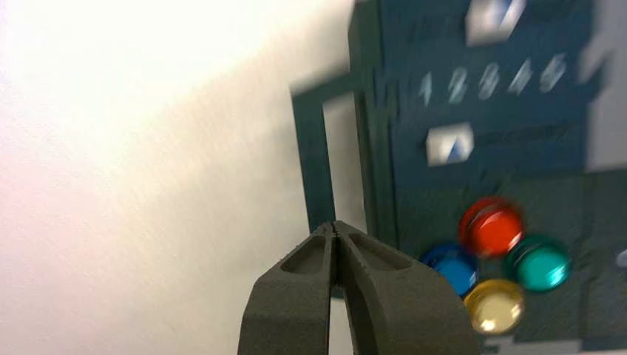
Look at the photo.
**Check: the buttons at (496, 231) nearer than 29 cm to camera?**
Yes

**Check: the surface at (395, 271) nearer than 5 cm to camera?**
No

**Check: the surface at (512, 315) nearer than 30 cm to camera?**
Yes

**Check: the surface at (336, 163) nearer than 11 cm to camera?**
No

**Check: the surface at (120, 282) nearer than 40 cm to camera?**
Yes

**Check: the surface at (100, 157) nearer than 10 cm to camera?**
No

